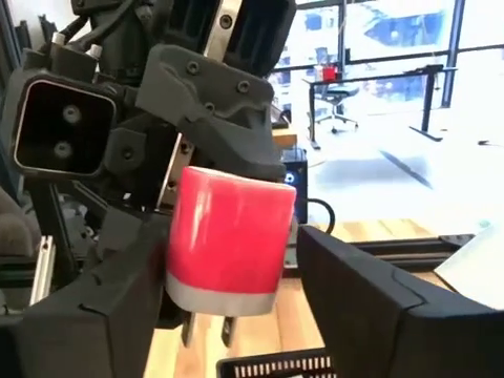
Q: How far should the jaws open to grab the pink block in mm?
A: 30 mm.
